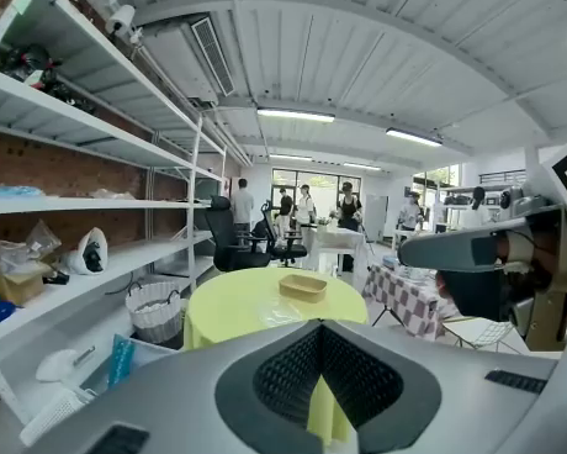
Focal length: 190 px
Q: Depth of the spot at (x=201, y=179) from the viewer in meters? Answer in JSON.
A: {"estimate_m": 3.05}
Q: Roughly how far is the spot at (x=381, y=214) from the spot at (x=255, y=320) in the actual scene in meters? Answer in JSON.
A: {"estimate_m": 5.42}
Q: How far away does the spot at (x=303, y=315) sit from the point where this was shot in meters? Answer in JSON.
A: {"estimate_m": 0.52}
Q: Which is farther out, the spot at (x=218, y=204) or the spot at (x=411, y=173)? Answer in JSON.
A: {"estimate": "spot at (x=411, y=173)"}
